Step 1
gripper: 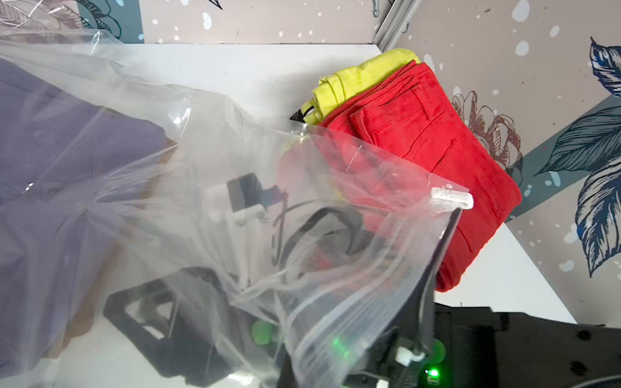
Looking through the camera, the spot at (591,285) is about 23 inches away.
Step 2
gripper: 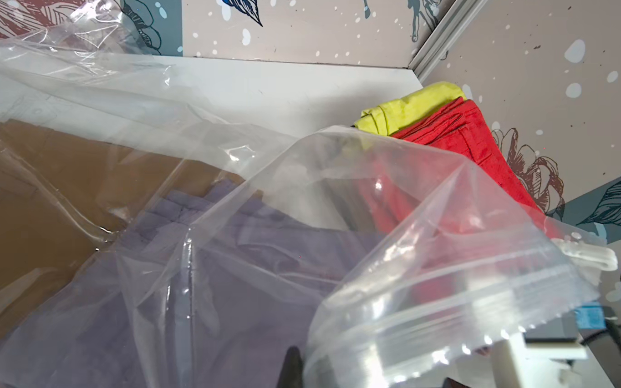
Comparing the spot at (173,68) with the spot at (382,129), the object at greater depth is the spot at (173,68).
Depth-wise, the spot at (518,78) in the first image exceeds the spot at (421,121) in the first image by 6 inches.
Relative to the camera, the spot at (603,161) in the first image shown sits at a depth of 20 inches.
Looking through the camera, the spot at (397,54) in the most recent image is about 30 inches away.
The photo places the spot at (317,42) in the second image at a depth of 25 inches.
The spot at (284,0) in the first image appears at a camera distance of 24 inches.
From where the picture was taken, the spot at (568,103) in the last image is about 22 inches away.
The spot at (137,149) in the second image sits 15 inches from the camera.
